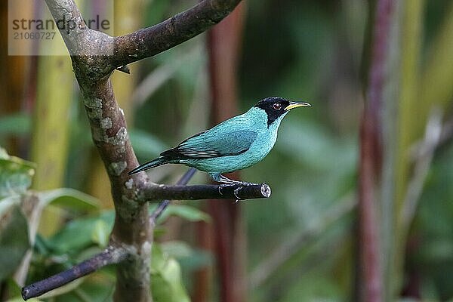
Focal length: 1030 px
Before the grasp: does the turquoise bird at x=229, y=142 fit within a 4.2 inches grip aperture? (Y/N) Y
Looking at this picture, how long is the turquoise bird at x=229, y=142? 5.2 inches
